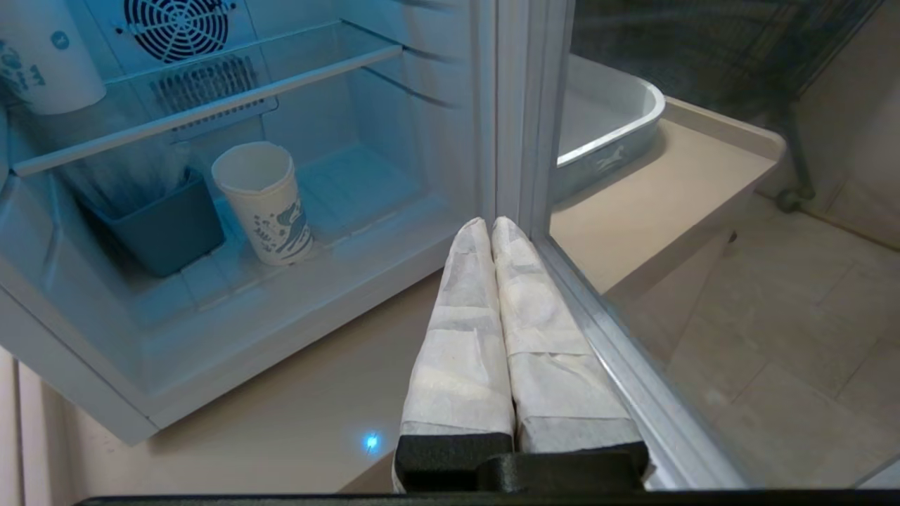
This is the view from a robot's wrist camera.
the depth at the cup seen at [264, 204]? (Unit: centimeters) 37.9 centimeters, roughly.
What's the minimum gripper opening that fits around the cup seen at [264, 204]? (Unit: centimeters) Maybe 5.5 centimeters.
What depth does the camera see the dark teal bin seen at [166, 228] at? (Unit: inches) 16.5 inches or so.
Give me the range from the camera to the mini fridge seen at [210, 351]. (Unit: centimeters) It's 38.0 centimeters away.
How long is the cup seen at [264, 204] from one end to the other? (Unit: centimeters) I'd say 11.5 centimeters.
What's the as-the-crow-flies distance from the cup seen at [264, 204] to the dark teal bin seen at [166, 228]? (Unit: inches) Approximately 4.6 inches.
